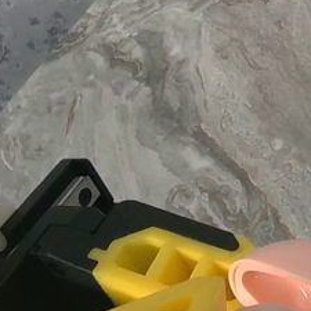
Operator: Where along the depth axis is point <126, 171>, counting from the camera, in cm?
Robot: 53.8 centimeters or so.
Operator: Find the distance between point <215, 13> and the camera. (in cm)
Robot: It's 55.5 centimeters away.
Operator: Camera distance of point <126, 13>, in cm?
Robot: The depth is 64.6 centimeters.
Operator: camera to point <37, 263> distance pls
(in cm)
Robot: It's 16.1 centimeters away.
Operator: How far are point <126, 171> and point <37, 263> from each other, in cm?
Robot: Somewhere around 37.7 centimeters.
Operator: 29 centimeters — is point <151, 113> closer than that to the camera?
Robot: no
